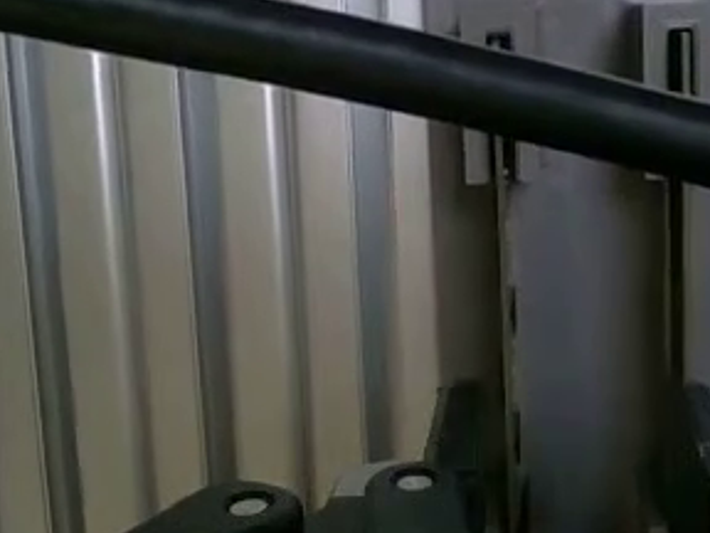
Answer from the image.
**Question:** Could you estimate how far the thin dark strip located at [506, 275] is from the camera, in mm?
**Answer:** around 211mm

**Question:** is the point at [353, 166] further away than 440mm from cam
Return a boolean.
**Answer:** false

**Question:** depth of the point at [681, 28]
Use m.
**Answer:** around 0.180m

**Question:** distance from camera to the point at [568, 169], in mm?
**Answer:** around 212mm

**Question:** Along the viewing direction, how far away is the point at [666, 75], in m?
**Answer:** around 0.183m

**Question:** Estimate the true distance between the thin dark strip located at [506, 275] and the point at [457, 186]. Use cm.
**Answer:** around 2.5cm

